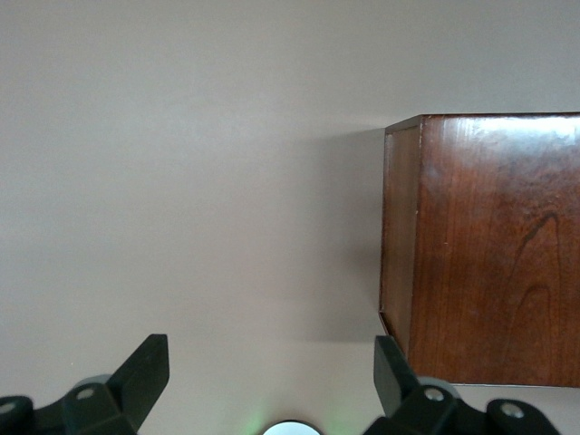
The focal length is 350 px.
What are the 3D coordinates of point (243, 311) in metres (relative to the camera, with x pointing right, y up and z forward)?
(-0.097, -0.176, 0.688)

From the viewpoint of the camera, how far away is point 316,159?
0.625m

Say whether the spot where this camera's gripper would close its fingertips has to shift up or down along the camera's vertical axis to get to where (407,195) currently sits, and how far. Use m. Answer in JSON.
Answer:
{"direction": "up", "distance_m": 0.097}

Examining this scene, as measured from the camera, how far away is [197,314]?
695 millimetres

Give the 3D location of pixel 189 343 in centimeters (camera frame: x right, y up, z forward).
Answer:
(-20.8, -24.8, 70.8)

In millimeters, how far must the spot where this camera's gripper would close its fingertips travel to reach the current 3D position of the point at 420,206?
312

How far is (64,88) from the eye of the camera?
24.85 inches

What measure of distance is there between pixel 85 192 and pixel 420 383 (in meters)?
0.711

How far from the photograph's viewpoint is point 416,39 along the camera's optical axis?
0.579m

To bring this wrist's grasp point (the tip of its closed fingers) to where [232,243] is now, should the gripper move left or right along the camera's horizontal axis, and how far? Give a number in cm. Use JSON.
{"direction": "left", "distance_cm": 10.4}

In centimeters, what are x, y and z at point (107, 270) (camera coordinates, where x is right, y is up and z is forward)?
(-36.7, -9.7, 69.1)

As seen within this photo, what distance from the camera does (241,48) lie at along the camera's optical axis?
1.968ft

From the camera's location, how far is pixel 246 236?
66.0 cm

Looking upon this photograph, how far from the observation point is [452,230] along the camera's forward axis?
1.381 ft

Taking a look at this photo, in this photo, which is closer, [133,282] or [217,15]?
[217,15]

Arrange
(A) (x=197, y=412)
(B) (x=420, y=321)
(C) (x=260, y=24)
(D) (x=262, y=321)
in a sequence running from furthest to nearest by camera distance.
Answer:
(A) (x=197, y=412) → (D) (x=262, y=321) → (C) (x=260, y=24) → (B) (x=420, y=321)

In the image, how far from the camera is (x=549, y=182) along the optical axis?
40.4 centimetres

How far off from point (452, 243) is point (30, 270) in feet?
2.550

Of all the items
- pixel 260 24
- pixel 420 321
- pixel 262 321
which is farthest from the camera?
pixel 262 321

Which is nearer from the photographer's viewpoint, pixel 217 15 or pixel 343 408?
pixel 217 15

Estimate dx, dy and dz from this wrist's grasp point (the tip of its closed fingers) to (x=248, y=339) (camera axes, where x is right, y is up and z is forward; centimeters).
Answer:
(-7.7, -17.3, 53.4)

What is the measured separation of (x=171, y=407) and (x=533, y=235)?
73.6cm

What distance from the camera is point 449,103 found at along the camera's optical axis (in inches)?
23.35

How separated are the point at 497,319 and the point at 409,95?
37.7cm

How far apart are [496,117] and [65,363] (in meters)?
0.892

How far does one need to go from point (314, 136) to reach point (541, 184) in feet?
1.139

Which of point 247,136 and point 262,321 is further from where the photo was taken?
point 262,321
